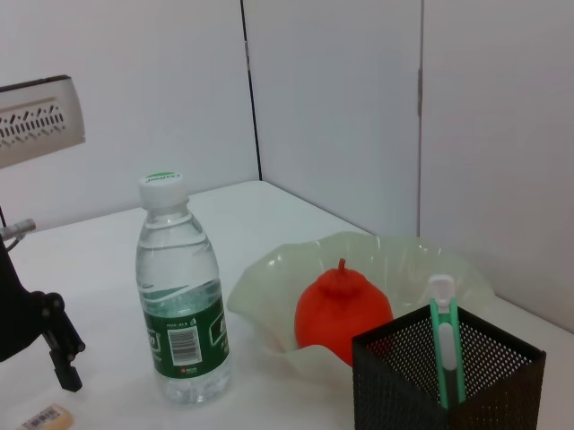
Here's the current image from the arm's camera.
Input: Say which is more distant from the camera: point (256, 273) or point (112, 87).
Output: point (112, 87)
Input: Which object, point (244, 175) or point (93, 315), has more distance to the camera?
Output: point (244, 175)
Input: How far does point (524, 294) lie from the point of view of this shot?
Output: 507 mm
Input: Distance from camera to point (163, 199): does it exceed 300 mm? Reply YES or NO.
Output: YES
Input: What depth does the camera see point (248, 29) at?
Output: 850 mm
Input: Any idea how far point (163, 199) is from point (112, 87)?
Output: 492 mm
